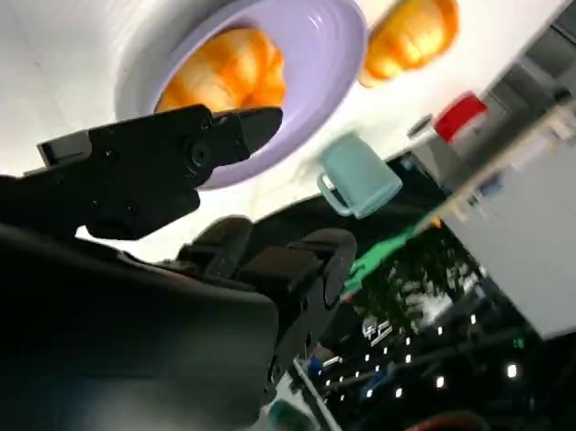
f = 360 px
Tell me which of the plate at column 332, row 41 and the bread at column 222, row 71 is more distant from the lens.
The plate, it's more distant.
Estimate how far from the lens the surface at column 483, row 254 is.
I'd estimate 2.462 m.
Along the viewing direction, how far away is the surface at column 160, row 24?
Around 0.200 m.
Determine the additional camera distance of the surface at column 383, row 346 over the surface at column 324, row 9.
Around 4.336 m, I think.
what is distance of the surface at column 520, row 333 to the camera
Looks like 4.005 m.
What's the 3D distance the bread at column 222, row 71 to the plate at column 332, row 41?
~0.112 m
